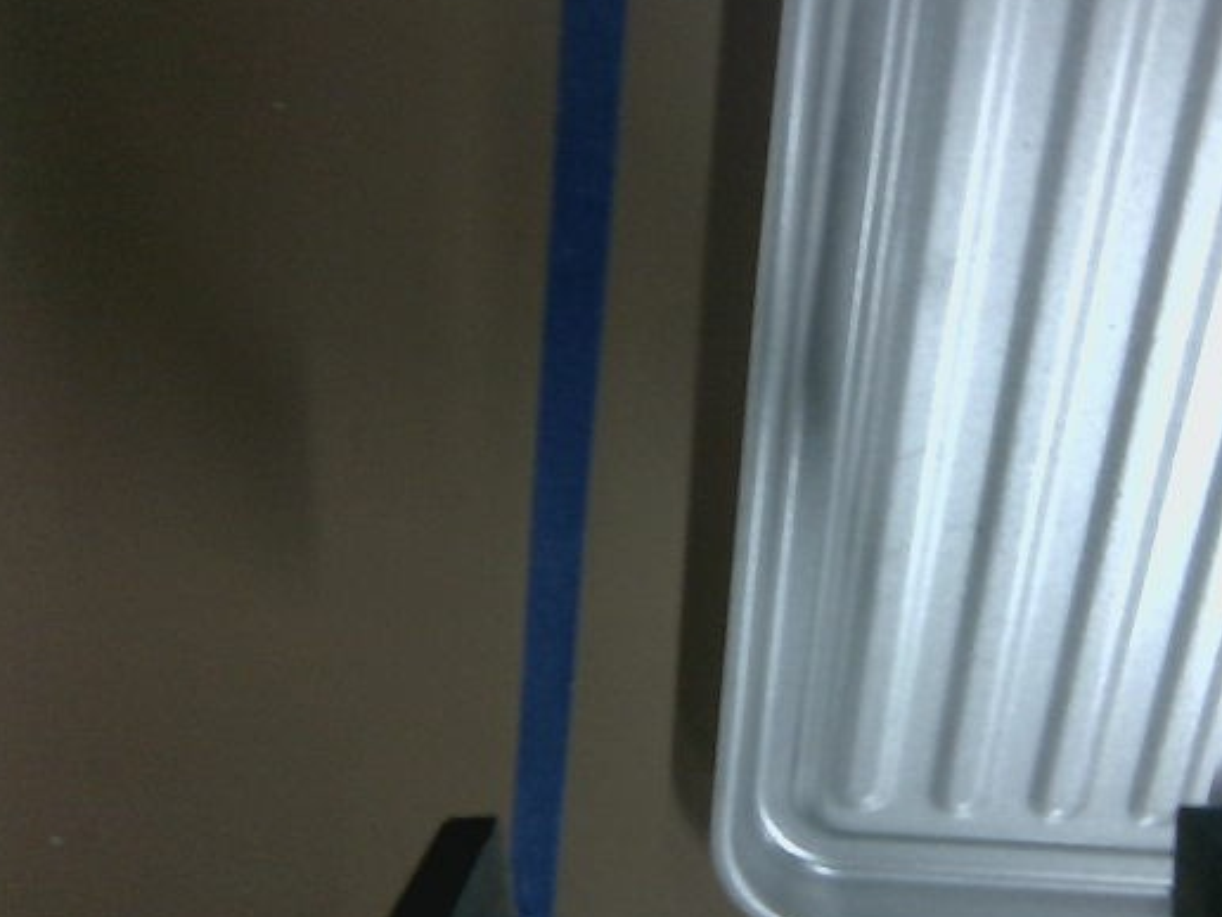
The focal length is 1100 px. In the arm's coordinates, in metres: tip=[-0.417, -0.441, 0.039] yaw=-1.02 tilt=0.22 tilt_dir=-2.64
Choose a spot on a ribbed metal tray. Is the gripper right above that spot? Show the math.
Ribbed metal tray: at (1121, 486)
Where the gripper would land: (814, 652)
Offset right in the image ~ 0.055 m
Offset up in the image ~ 0.033 m
Image right, in the arm's axes = (cos(yaw), sin(yaw)) = (cos(-1.02), sin(-1.02)) = (0.523, -0.852)
Image up, in the arm's axes = (-sin(yaw), cos(yaw)) = (0.852, 0.523)
Move = offset right * image right + offset up * image up = 0.055 * (0.523, -0.852) + 0.033 * (0.852, 0.523) = (0.057, -0.030) m
Target = tip + move = (-0.417, -0.441) + (0.057, -0.030) = (-0.360, -0.471) m
Length of the move = sqrt(0.057**2 + (-0.030)**2) = 0.064 m
Lined up (within 0.02 m)? 0.064 >= 0.02, so no
